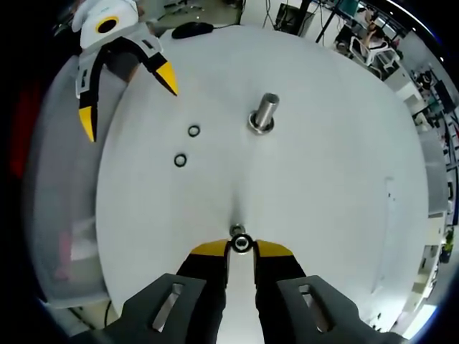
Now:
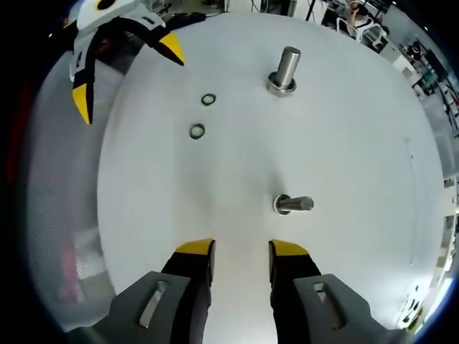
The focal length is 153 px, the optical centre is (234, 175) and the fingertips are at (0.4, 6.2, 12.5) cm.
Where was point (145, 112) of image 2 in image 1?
[140, 133]
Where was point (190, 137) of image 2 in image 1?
[174, 164]
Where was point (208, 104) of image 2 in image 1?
[193, 135]
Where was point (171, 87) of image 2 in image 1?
[164, 112]
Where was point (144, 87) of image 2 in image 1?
[141, 105]
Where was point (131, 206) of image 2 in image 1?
[124, 213]
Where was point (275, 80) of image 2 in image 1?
[255, 121]
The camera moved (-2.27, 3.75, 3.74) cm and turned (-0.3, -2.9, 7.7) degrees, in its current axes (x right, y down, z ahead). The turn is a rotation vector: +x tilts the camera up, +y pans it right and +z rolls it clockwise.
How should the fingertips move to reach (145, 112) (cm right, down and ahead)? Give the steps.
Match in image 1: (140, 133)
Lens distortion: too large to triangulate
Depth by eye: about 16.9 cm
Right of the camera: about -11.9 cm
Down from the camera: about -8.4 cm
Offset = (right, down, depth) - fingertips = (-11.9, -8.4, 16.9) - (0.4, 6.2, 12.5) = (-12.3, -14.6, 4.4) cm
Between the fingers? no
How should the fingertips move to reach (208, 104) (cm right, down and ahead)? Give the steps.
Match in image 1: (193, 135)
Lens distortion: too large to triangulate
Depth by eye: about 16.7 cm
Right of the camera: about -3.1 cm
Down from the camera: about -8.5 cm
Offset = (right, down, depth) - fingertips = (-3.1, -8.5, 16.7) - (0.4, 6.2, 12.5) = (-3.5, -14.7, 4.2) cm
Between the fingers? no
